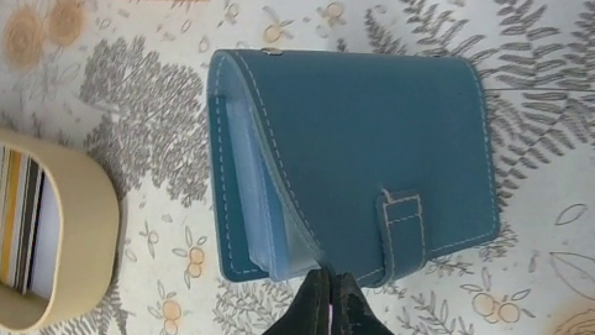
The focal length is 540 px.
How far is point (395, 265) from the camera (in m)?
0.157
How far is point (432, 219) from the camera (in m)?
0.168
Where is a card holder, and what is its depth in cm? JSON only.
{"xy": [354, 171], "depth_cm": 15.4}
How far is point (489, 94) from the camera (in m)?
0.214
